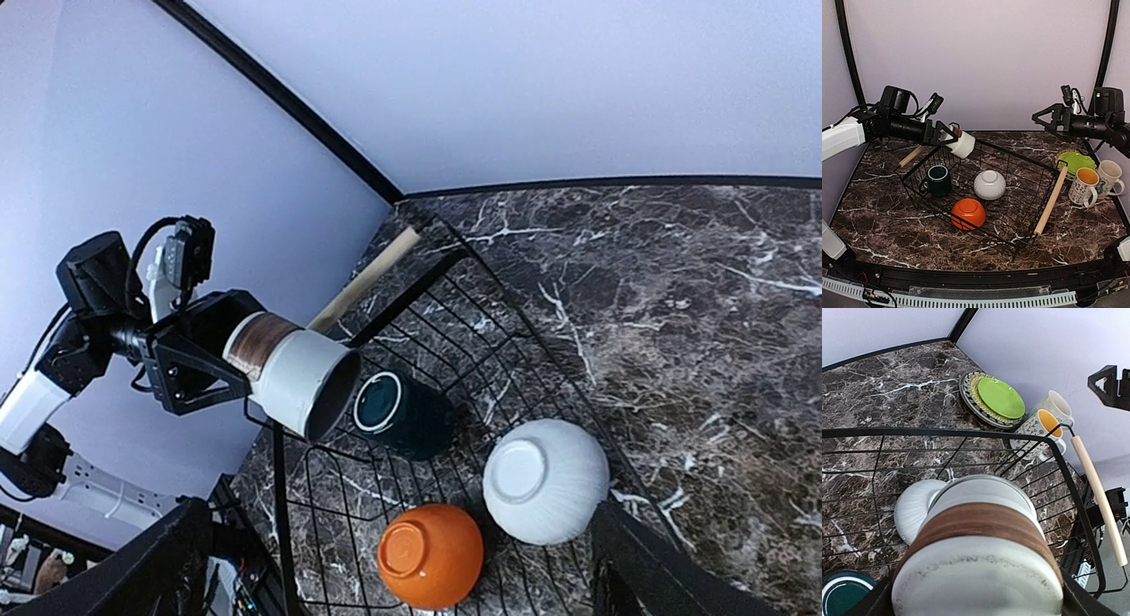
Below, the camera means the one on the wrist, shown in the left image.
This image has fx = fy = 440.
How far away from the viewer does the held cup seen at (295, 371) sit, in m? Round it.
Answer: Somewhere near 0.28 meters.
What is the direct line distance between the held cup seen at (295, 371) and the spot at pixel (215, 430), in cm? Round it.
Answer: approx 66 centimeters
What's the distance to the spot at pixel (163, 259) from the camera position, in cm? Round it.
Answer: Around 31 centimeters.
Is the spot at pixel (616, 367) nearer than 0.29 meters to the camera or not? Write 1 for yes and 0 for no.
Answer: 0
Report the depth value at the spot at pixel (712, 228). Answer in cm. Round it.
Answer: 40 centimeters or so.
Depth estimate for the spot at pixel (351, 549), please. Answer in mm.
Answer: That's 510 millimeters.
